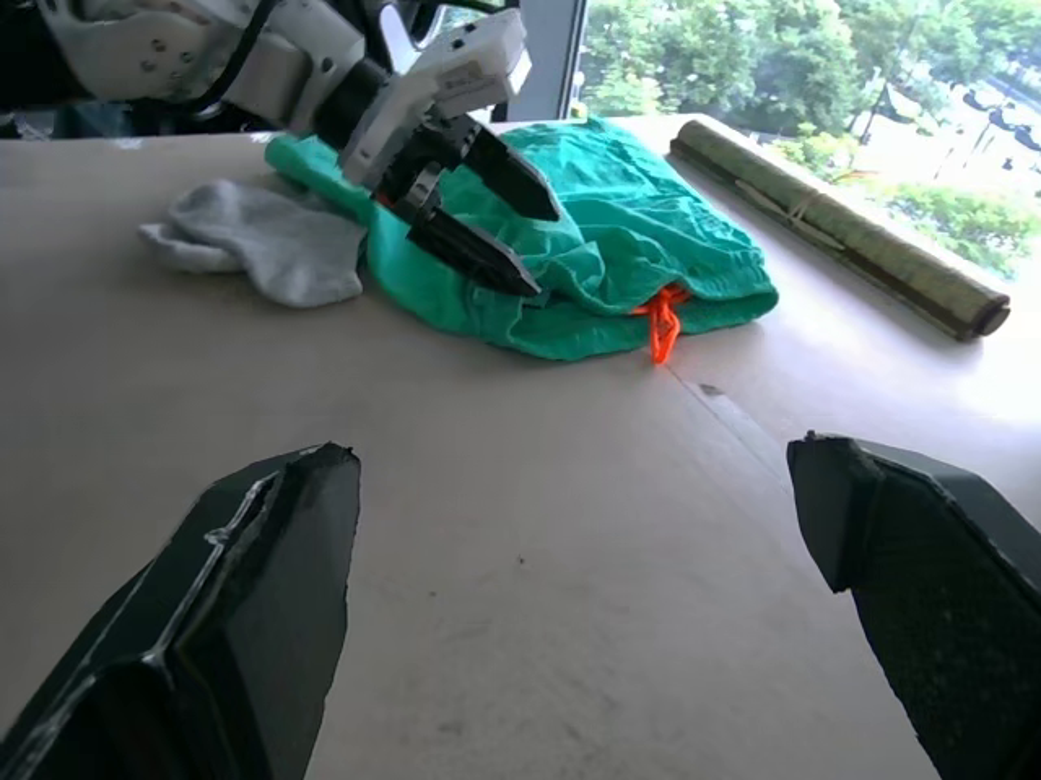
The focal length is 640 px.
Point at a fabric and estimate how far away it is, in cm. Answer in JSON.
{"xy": [295, 247], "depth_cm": 42.7}
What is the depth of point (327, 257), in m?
0.42
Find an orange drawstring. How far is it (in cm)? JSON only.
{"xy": [670, 296], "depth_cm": 42.6}
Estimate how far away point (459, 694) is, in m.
0.22
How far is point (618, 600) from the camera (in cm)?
25.2
